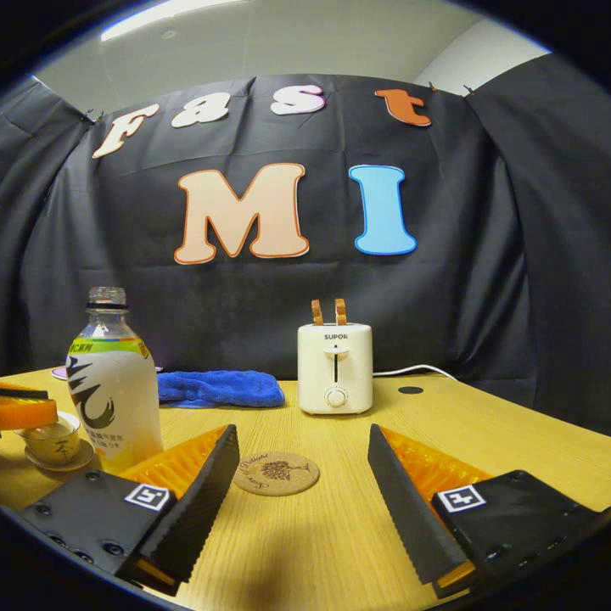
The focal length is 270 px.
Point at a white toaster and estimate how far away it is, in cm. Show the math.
Location: (333, 344)
Edges: (298, 369), (372, 369)
Span in pixels = 372 − 298 = 74 px
Real span ≈ 14.5 cm
Distance from the camera = focal length × real span ÷ span in pixels = 270 × 14.5 ÷ 74 = 52.9 cm
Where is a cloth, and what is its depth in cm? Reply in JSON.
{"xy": [191, 389], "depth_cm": 55.7}
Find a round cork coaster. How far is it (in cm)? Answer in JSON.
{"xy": [277, 473], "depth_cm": 28.7}
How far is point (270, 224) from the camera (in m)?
0.861
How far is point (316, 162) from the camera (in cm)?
88.1
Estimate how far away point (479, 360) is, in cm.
84.4
